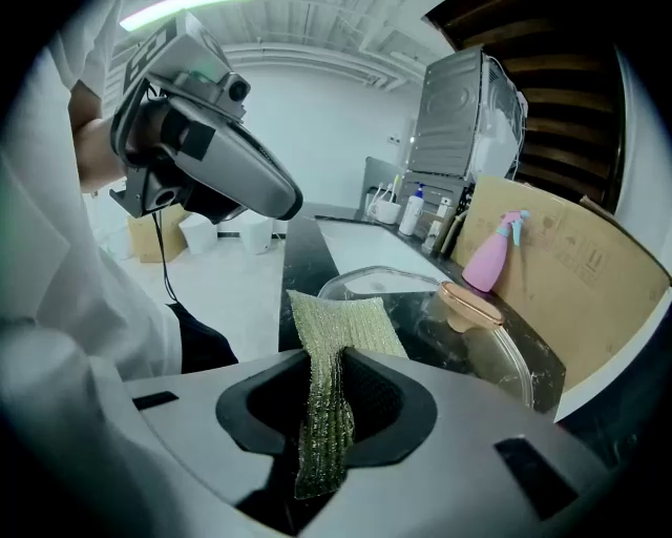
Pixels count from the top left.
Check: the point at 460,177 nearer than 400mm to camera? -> no
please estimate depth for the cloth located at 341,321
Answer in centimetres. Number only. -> 11.3
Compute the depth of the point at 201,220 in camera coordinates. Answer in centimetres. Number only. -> 169.9
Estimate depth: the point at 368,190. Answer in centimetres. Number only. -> 206.9
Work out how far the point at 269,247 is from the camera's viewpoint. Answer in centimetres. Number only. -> 204.2
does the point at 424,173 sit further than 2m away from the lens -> no
